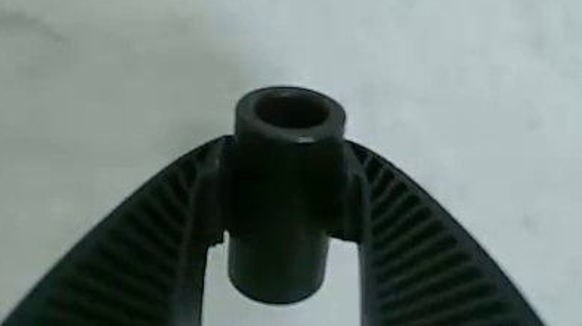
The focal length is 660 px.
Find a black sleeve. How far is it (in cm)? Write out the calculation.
Location: (279, 219)
Opposite edges: (292, 87), (292, 303)
Size in pixels = 303 - 87 = 216 px
Physical size ≈ 4.2 cm
Distance = focal length · physical size / size in pixels = 660 · 4.2 / 216 = 12.8 cm
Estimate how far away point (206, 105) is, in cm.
14.5
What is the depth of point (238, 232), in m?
0.125
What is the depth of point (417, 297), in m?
0.091
